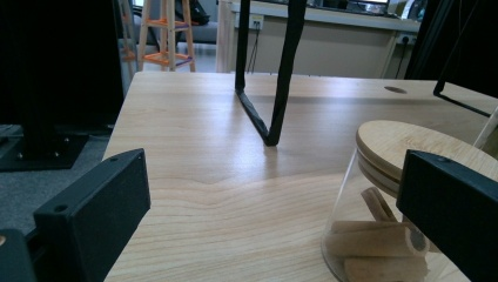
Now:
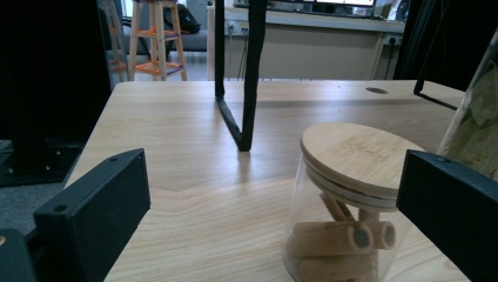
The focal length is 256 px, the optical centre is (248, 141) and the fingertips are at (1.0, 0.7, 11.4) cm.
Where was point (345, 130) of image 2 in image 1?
[399, 129]
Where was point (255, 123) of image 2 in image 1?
[284, 118]
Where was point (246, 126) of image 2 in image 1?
[275, 120]
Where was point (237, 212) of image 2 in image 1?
[271, 207]
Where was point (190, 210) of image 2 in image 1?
[224, 204]
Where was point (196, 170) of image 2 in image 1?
[225, 164]
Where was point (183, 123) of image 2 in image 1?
[207, 115]
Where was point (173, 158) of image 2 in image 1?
[200, 149]
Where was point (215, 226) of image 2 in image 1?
[251, 220]
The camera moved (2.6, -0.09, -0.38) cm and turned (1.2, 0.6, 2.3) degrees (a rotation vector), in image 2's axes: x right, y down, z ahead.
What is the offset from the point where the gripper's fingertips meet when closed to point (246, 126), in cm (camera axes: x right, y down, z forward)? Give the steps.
In image 1: (275, 120)
Lens distortion: small
Without the rotation = (275, 120) rotated by (-1.2, -0.6, -2.3) degrees = (271, 124)
Parallax in x = 271 - 246 = 25 px
Pixels from centre = 271 - 248 = 23 px
Depth = (focal length · move right - pixels from centre · move ahead) / parallax = (256 · 2.6 - 23 · (-0.38)) / 25 = (665.6 - (-8.74)) / 25 = 674.34 / 25 = 27.0 cm
Right of the camera = (x - centre x) · depth / focal length = (246 - 248) · 27.0 / 256 = -0.2 cm
Down from the camera = (y - centre y) · depth / focal length = (126 - 141) · 27.0 / 256 = -1.6 cm
From the fingertips = (right, down, depth) - fingertips = (-0.2, -1.6, 27.0) - (1.0, 0.7, 11.4) = (-1.2, -2.3, 15.6) cm
Is that point where the fingertips would close? no
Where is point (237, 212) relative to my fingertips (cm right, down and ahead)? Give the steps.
In image 1: (271, 207)
Lens distortion: small
Without the rotation = (271, 207) rotated by (-1.2, -0.6, -2.3) degrees = (271, 212)
Parallax in x = 271 - 237 = 34 px
Pixels from centre = 271 - 248 = 23 px
Depth = (focal length · move right - pixels from centre · move ahead) / parallax = (256 · 2.6 - 23 · (-0.38)) / 34 = (665.6 - (-8.74)) / 34 = 674.34 / 34 = 19.8 cm
Right of the camera = (x - centre x) · depth / focal length = (237 - 248) · 19.8 / 256 = -0.9 cm
Down from the camera = (y - centre y) · depth / focal length = (212 - 141) · 19.8 / 256 = 5.5 cm
From the fingertips = (right, down, depth) - fingertips = (-0.9, 5.5, 19.8) - (1.0, 0.7, 11.4) = (-1.9, 4.8, 8.4) cm
Is that point where the fingertips would close? no
